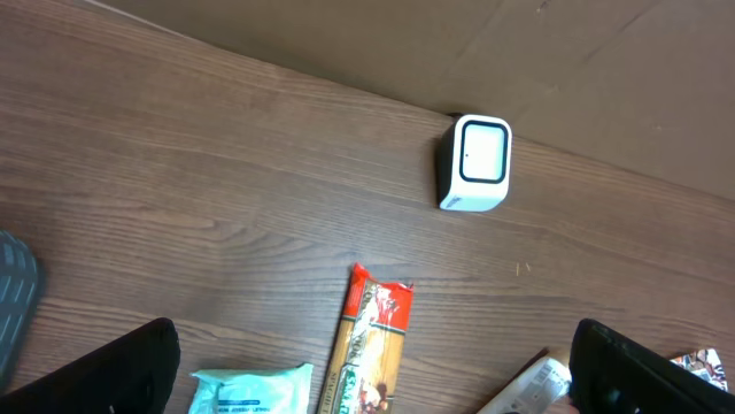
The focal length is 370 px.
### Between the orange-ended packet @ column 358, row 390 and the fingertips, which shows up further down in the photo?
The orange-ended packet @ column 358, row 390 is further down in the photo.

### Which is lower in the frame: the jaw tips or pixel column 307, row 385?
Pixel column 307, row 385 is lower in the frame.

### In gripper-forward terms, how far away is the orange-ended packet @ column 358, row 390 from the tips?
It's 22.2cm.

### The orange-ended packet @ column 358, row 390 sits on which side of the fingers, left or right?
Left, judging by the image.

